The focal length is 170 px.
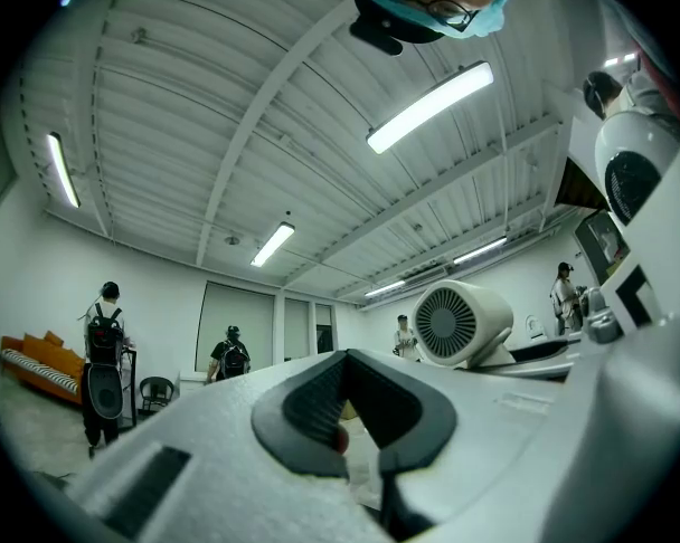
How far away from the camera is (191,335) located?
251.0 cm

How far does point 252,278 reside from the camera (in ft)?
11.675

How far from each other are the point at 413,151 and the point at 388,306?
4.422 metres

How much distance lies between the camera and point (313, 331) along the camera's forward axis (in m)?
4.462

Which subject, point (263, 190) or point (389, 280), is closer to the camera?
point (263, 190)

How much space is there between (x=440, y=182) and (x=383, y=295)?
3.755 m

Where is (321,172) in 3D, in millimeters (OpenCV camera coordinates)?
(-212, -1130, 1746)

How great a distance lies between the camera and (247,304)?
3629mm

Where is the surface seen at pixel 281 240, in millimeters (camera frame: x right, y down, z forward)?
(-813, -426, 2236)

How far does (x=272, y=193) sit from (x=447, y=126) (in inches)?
86.09

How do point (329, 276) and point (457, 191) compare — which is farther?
point (329, 276)

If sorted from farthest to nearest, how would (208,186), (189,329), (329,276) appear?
1. (329,276)
2. (189,329)
3. (208,186)

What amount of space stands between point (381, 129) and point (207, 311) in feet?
13.463

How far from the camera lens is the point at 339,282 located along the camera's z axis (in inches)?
177.72

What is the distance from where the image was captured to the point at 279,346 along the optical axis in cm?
368.3

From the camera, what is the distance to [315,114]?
1183mm

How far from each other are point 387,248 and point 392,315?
260.1 centimetres

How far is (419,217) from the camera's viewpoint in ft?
8.368

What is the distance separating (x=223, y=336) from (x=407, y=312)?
472.3cm

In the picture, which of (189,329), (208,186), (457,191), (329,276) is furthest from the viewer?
(329,276)

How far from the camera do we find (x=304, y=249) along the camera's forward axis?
10.142ft

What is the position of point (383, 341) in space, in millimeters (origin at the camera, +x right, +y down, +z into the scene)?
(1364, 2228, 5035)

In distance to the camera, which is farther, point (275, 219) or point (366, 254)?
point (366, 254)
